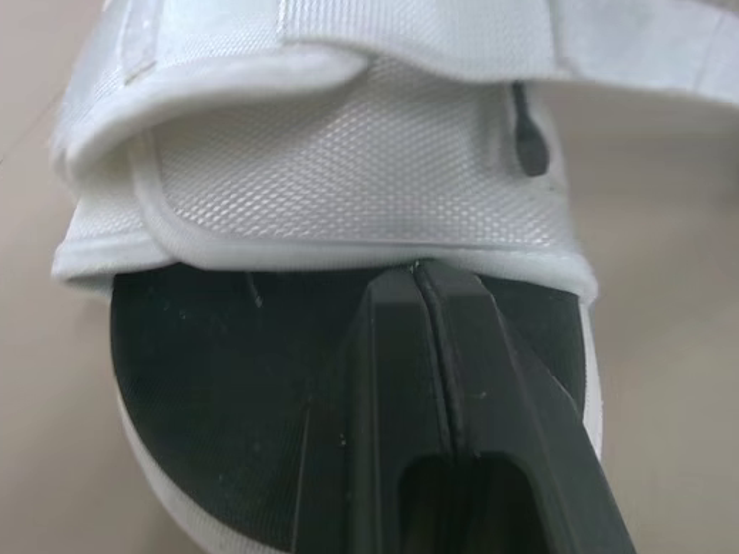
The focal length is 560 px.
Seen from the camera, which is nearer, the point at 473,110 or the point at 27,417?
the point at 473,110

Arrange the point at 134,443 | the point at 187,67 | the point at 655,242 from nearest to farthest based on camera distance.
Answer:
the point at 187,67 < the point at 134,443 < the point at 655,242

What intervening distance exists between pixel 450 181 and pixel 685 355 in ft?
0.210

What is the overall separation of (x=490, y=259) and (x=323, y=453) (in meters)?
0.046

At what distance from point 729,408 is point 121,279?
0.400 feet

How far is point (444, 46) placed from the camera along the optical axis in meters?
0.090

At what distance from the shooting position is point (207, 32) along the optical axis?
0.291ft

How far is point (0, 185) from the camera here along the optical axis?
0.231 m

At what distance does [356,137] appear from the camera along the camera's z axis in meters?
0.094

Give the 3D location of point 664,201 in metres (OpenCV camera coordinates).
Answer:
(0.076, -0.019, 0.143)

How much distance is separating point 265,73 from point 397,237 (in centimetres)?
3.3

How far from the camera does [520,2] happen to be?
0.092 metres

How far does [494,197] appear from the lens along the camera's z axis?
0.096m

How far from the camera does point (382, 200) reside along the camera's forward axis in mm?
93

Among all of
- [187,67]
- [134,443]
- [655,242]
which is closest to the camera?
[187,67]

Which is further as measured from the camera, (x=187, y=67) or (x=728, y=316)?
(x=728, y=316)

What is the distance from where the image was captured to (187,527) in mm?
99

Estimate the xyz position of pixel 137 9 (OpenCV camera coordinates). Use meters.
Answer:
(-0.041, -0.048, 0.098)

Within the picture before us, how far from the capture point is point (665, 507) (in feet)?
0.325

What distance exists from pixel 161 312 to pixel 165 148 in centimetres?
3.1

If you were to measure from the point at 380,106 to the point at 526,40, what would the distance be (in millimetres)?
27

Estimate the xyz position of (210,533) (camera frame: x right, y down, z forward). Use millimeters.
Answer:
(-27, 44, 96)
